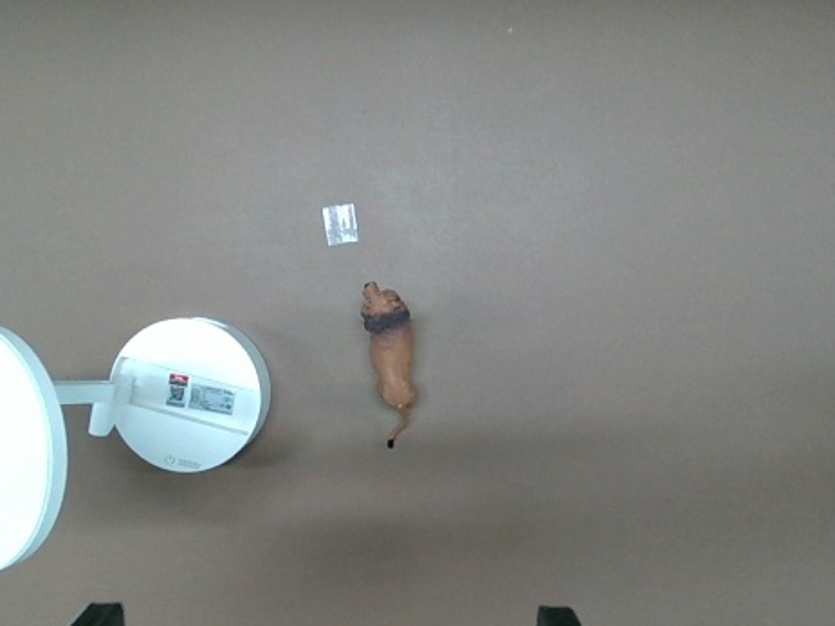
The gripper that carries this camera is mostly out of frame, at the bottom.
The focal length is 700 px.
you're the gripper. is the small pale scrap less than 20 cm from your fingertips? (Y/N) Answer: N
